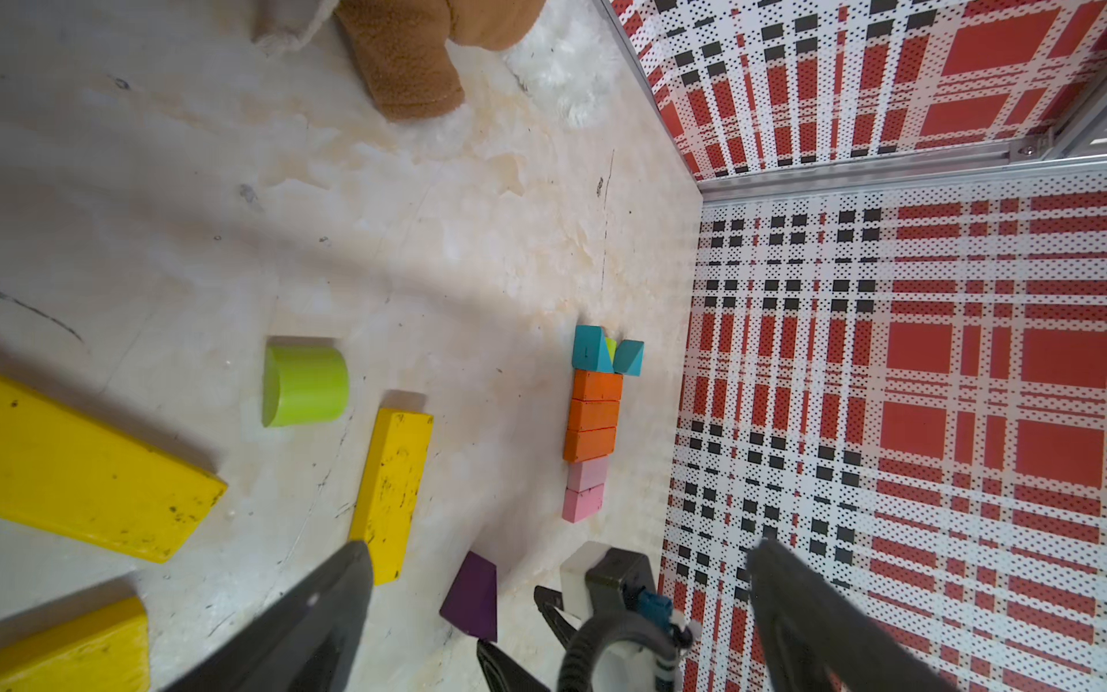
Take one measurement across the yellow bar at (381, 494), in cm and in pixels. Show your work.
True span ~ 3.1 cm
Endpoints: (360, 490), (415, 502)
Apparent span = sqrt((415 - 360)**2 + (502 - 490)**2) = 56 px
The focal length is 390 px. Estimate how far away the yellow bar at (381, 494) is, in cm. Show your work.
Distance = focal length * true span / apparent span = 390 * 3.1 / 56 = 21.6 cm
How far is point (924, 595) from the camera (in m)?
0.536
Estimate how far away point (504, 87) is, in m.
0.281
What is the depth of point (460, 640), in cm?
28.8
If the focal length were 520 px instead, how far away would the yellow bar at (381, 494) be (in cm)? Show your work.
Distance = focal length * true span / apparent span = 520 * 3.1 / 56 = 28.8 cm
